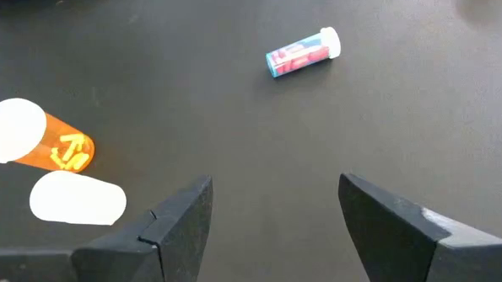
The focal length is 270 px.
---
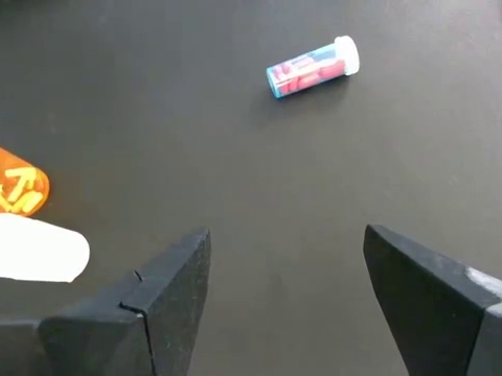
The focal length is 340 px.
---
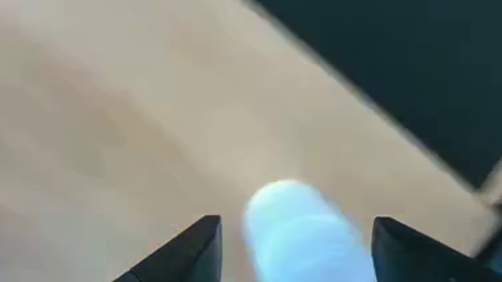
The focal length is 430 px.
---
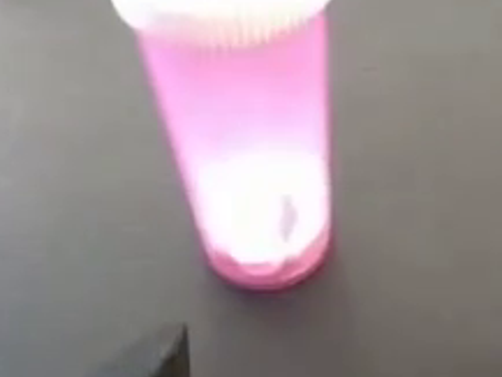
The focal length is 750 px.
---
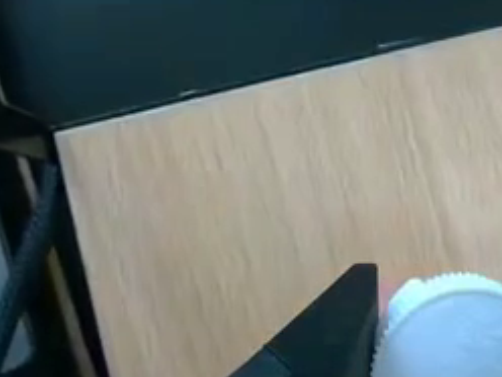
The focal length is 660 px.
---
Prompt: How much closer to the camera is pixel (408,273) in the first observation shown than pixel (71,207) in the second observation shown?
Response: 179 mm

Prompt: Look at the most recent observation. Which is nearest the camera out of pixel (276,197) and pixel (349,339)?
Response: pixel (349,339)

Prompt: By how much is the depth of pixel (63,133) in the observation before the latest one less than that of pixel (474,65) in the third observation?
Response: 69 mm

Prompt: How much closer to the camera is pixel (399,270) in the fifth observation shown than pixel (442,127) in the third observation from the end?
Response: 65 mm

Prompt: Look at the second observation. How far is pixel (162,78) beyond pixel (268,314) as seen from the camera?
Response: about 64 mm

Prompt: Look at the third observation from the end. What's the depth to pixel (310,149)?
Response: about 168 mm

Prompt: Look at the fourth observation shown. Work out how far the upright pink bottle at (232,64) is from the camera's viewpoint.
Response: about 84 mm

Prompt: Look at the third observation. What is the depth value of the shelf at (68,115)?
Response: about 153 mm

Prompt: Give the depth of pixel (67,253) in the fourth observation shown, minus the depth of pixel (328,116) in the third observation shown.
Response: -33 mm

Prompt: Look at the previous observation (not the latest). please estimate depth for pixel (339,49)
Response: about 157 mm

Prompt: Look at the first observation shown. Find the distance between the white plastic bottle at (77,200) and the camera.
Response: about 183 mm

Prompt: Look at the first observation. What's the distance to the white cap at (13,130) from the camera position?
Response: about 193 mm

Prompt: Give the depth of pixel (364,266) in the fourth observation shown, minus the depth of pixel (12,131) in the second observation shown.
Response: -147 mm

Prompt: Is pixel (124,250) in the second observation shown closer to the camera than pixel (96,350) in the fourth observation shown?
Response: no

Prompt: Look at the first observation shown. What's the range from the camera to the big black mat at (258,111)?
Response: about 247 mm

